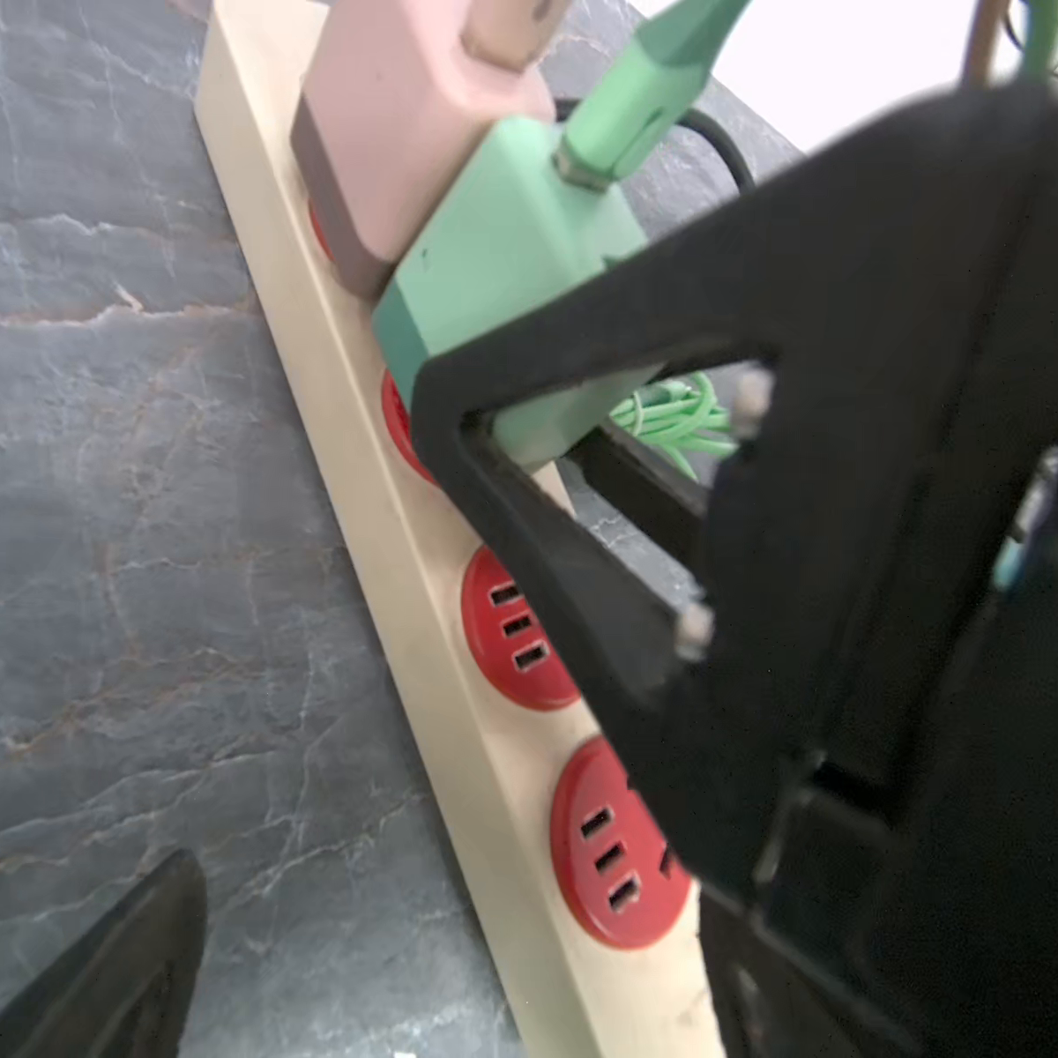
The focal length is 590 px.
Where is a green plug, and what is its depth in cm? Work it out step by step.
Position in the image: (622, 119)
Edge pixels: (617, 59), (685, 111)
Span in pixels = √((685 - 617)² + (111 - 59)²) = 86 px
Actual span ≈ 1.2 cm
Distance from the camera = focal length · actual span / span in pixels = 590 · 1.2 / 86 = 8.2 cm
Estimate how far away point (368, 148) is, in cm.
10.1
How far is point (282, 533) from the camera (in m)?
0.140
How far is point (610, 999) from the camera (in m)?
0.118
